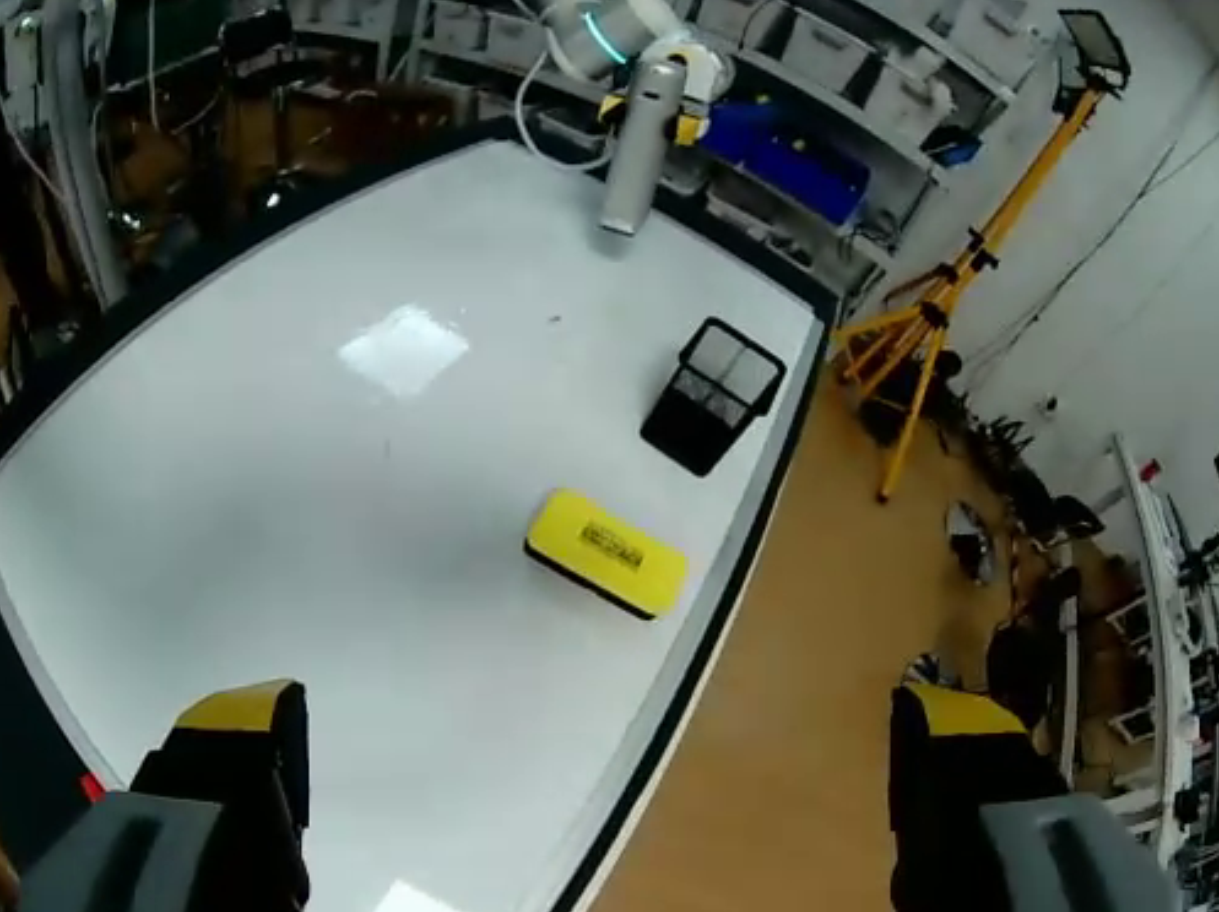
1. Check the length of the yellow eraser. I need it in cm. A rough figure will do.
11 centimeters
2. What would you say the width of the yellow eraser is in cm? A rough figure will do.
5 centimeters
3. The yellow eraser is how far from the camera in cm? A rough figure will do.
35 centimeters
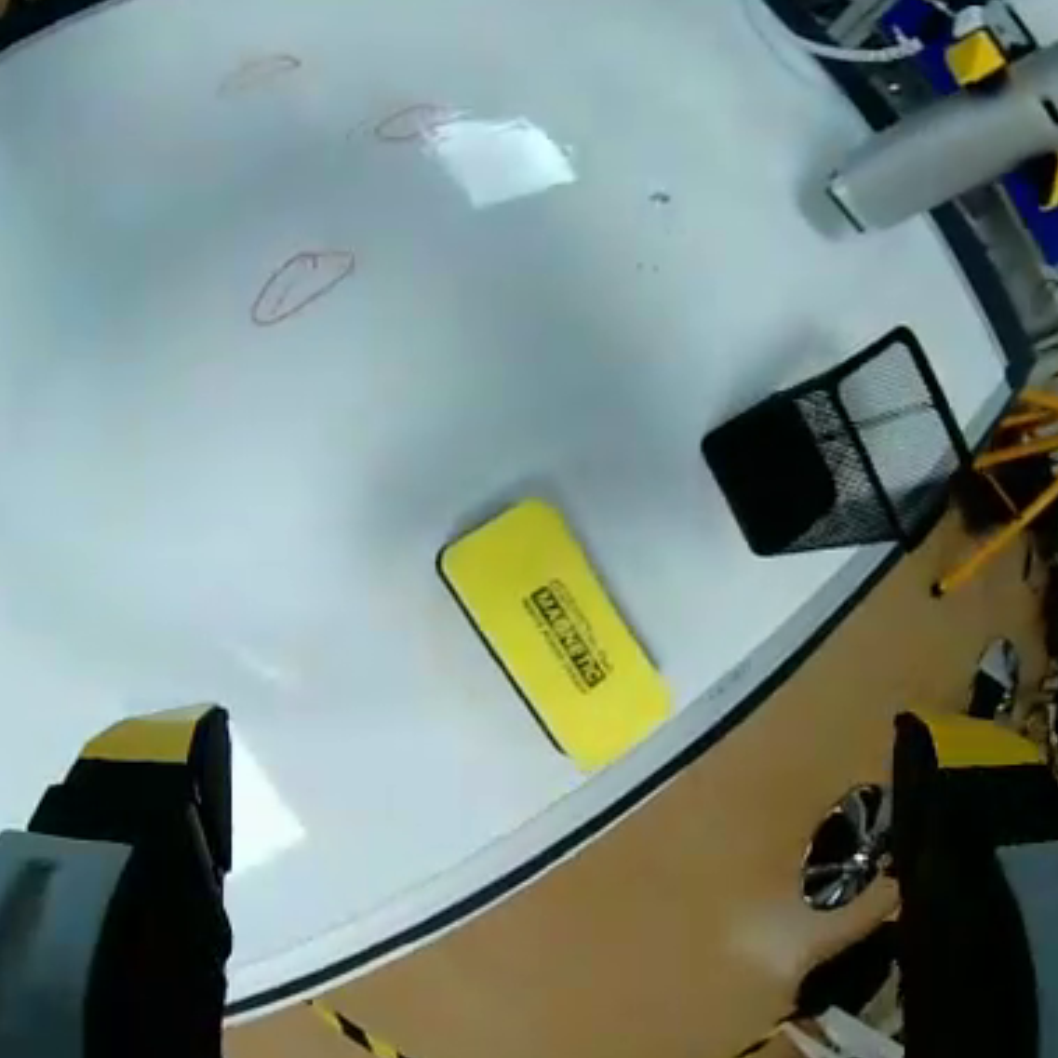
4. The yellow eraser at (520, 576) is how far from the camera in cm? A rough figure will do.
22 centimeters
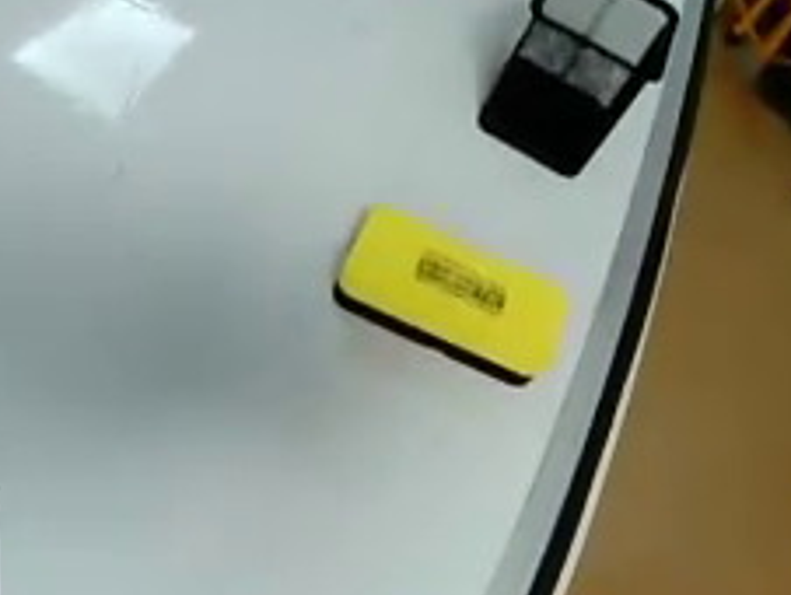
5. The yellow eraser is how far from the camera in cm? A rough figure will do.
35 centimeters
